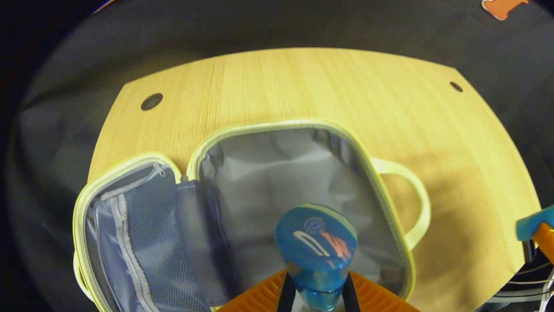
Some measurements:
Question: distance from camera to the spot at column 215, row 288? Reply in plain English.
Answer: 166 millimeters, roughly.

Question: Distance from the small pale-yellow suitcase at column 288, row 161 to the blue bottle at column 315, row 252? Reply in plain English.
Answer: I'd say 241 millimeters.

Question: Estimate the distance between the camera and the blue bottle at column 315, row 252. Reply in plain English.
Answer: I'd say 81 millimeters.

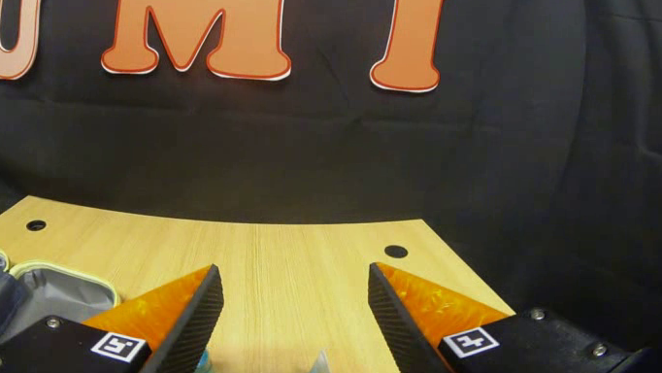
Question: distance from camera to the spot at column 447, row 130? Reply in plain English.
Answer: 678 millimeters, roughly.

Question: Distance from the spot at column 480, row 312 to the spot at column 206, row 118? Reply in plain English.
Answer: I'd say 562 millimeters.

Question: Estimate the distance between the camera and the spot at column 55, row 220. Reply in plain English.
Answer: I'd say 530 millimeters.

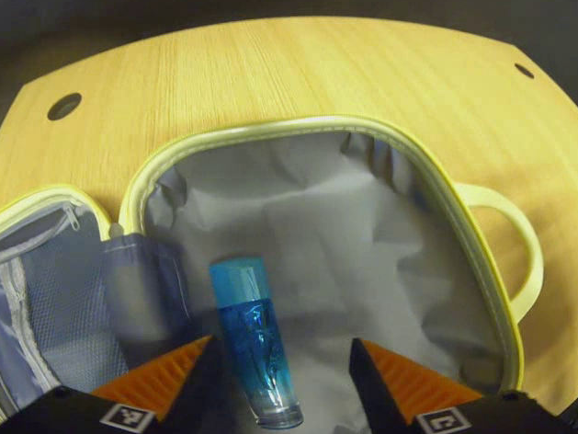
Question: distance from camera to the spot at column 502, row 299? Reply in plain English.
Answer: 148 millimeters, roughly.

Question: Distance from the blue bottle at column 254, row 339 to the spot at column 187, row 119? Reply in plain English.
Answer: I'd say 265 millimeters.

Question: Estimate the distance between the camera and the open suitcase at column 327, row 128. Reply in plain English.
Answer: I'd say 221 millimeters.

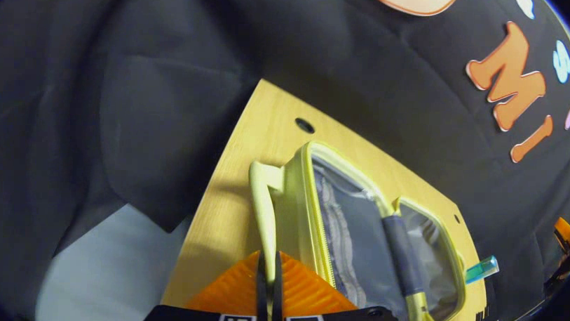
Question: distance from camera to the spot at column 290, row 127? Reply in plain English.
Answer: 469 millimeters, roughly.

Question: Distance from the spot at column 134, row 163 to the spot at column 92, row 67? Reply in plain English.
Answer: I'd say 397 millimeters.

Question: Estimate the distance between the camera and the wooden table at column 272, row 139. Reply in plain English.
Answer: I'd say 391 millimeters.

